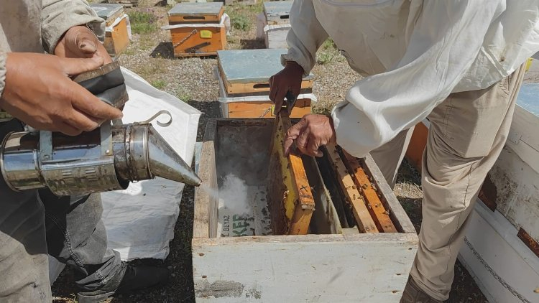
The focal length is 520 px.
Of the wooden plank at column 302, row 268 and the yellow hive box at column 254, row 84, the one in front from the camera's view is the wooden plank.
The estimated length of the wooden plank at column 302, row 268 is 43 cm.
